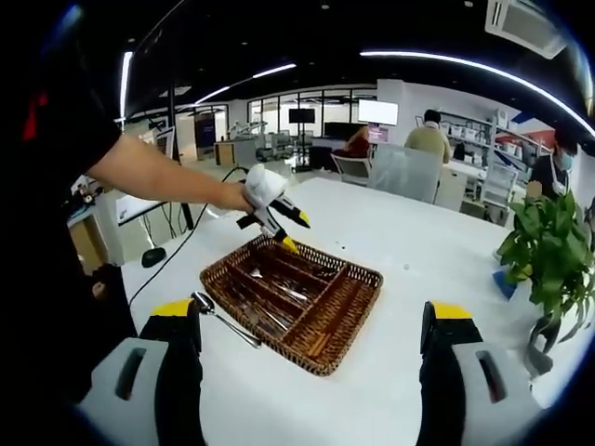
Estimate the true distance between the spot at x=170, y=291 and the spot at x=211, y=96. Report lengths in cm.
704.7
quick q: the spot at x=211, y=96 farther from cam than the spot at x=429, y=131? (yes/no)
yes
What's the z-distance of the spot at x=397, y=246 from the camera, in cm?
61.0
Give the depth of the spot at x=252, y=304 relative to the camera. Report lengths in cm.
38.6
Depth estimate for the spot at x=281, y=284, please. Report lengths in cm.
44.1
What is the distance between the camera and the spot at x=170, y=291, in cm?
39.3
For this image, determine the depth of the spot at x=464, y=151. Report lengths in cm.
358.0
